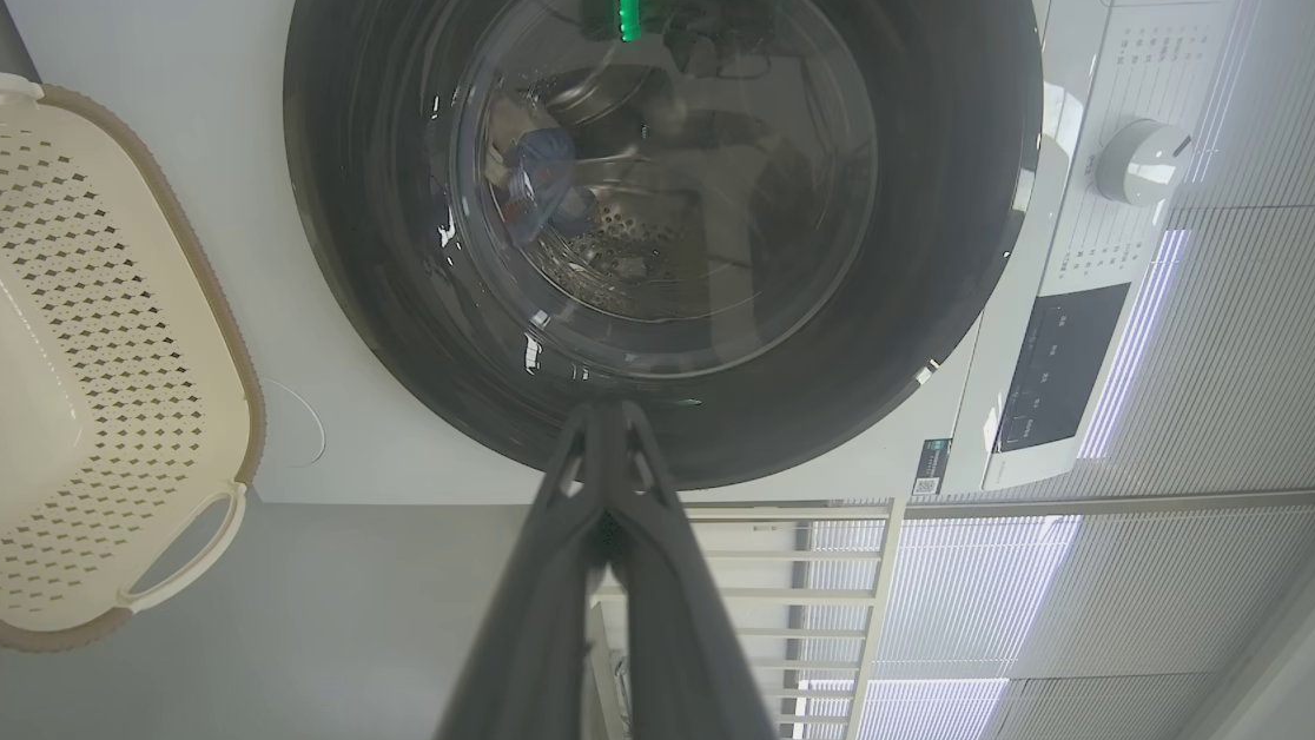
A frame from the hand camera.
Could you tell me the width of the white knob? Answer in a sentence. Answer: It's about 51 mm across.
